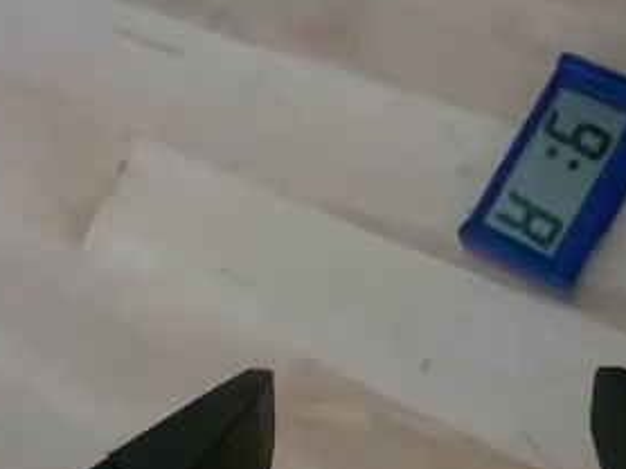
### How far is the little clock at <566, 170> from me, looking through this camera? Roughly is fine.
0.20 m

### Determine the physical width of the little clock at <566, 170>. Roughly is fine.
0.03 m

